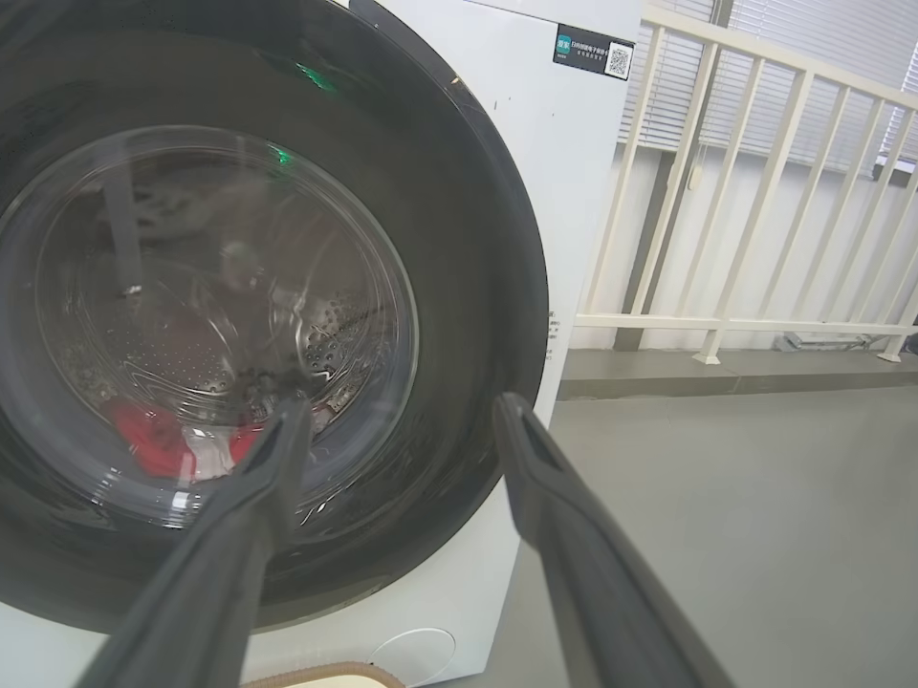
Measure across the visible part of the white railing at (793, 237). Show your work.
Real span: about 82.8 cm
Endpoints: (767, 331), (840, 68)
Span in pixels = sqrt((840 - 767)^2 + (331 - 68)^2) = 273 px
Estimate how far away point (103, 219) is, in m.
0.31
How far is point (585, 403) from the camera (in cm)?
148.4
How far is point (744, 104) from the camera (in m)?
1.32
